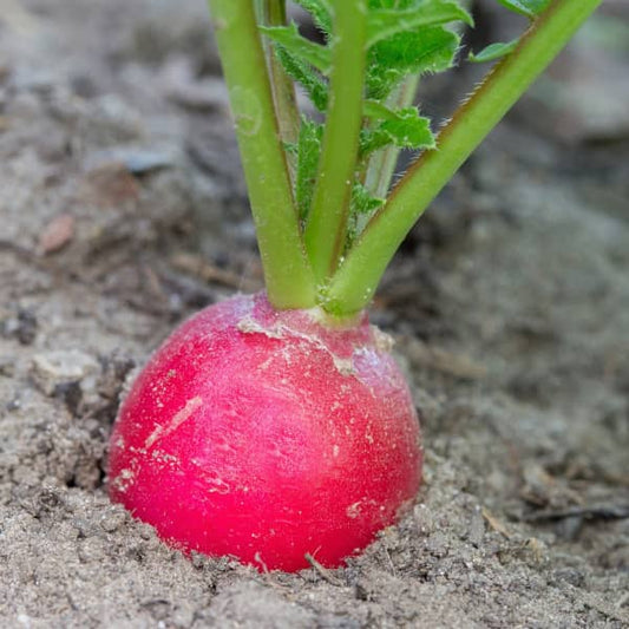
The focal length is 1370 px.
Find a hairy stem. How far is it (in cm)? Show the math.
Position in the image: (391, 152)
Endpoints: (374, 195), (411, 74)
Apparent size = sqrt((411 - 374)^2 + (195 - 74)^2) = 127 px
Physical size: about 1.3 cm
Depth = focal length * physical size / apparent size = 1370 * 1.3 / 127 = 14.0 cm
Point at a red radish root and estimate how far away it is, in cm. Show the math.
Position in the image: (267, 436)
Endpoints: (113, 438), (418, 436)
Apparent size = sqrt((418 - 113)^2 + (438 - 436)^2) = 305 px
Physical size: about 3.0 cm
Depth = focal length * physical size / apparent size = 1370 * 3.0 / 305 = 13.5 cm
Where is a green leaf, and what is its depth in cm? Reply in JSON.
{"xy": [307, 164], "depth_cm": 13.5}
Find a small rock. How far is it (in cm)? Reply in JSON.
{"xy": [61, 368], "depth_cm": 15.5}
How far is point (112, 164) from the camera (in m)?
0.188
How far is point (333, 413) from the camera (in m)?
0.133
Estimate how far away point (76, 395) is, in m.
0.153
